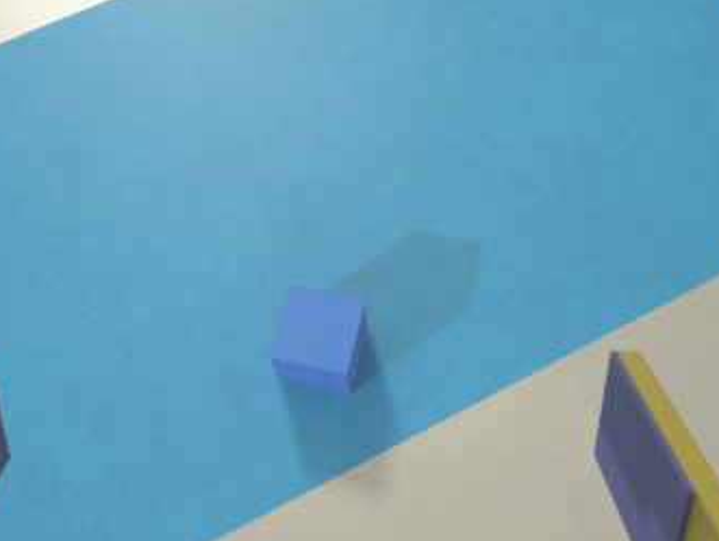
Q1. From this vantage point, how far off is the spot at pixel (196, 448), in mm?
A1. Looks like 286 millimetres.

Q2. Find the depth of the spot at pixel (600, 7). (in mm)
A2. 357 millimetres.

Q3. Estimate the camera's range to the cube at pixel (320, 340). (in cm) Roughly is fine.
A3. 27 centimetres.

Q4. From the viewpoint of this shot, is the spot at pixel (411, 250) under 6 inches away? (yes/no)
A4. no

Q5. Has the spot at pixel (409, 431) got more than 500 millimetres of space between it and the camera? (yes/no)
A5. no

